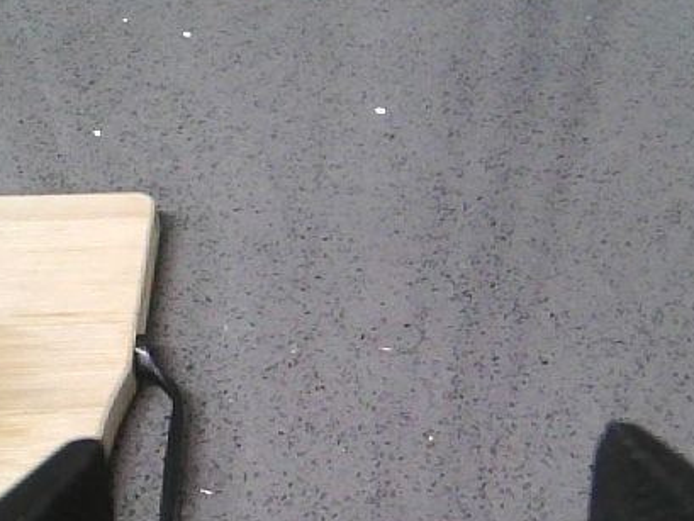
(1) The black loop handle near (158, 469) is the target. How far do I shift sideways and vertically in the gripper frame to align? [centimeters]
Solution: Shift 7.4 cm to the left and 11.2 cm down.
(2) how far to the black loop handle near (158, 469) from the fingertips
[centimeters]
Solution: That's about 21.6 cm.
